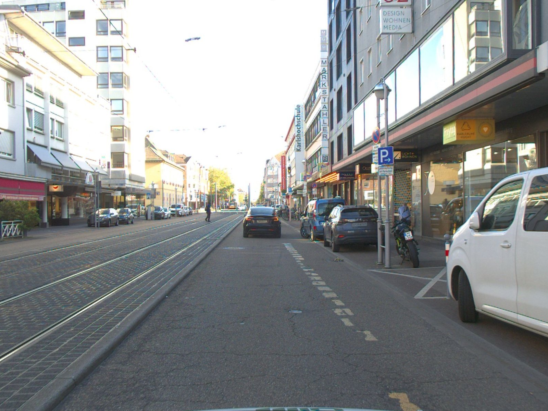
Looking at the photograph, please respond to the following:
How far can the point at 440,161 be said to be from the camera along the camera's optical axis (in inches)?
846

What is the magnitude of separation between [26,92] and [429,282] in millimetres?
36304

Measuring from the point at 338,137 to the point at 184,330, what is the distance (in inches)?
1479

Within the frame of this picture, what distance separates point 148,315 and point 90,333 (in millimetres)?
1284

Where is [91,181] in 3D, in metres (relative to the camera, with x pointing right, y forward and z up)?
(-16.76, 50.56, 2.14)

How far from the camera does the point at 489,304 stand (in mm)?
6724

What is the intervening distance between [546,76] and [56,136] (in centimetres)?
4321

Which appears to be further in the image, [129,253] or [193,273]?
[129,253]

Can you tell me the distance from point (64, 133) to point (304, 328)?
4567 centimetres

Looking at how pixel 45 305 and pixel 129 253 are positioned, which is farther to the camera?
pixel 129 253

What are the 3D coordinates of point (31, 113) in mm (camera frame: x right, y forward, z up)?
(-18228, 41464, 6608)

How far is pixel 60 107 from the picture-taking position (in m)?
47.3

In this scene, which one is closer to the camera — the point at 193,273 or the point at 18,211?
the point at 193,273

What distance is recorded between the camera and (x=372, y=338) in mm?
6519

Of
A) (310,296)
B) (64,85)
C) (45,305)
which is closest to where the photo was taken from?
(45,305)

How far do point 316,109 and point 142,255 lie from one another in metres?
47.6

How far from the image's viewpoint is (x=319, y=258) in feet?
55.2

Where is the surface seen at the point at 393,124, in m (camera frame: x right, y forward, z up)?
(5.06, 23.48, 3.27)

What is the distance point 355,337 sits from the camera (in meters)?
6.65

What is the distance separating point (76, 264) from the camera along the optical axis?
46.7 feet

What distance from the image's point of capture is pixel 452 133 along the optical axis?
1456 centimetres

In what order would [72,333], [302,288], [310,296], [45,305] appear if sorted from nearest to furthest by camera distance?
[72,333] < [45,305] < [310,296] < [302,288]

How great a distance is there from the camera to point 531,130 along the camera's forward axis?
1331cm
